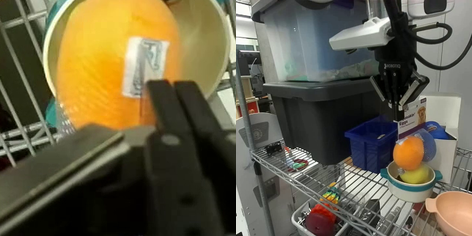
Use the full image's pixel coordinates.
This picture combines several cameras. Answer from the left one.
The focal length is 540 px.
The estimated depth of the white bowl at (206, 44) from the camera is 373 mm.
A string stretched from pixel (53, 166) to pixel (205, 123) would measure 44 mm.
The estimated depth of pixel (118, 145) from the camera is 126 mm.
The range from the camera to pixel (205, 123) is 139 mm.
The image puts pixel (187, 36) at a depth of 381 mm.
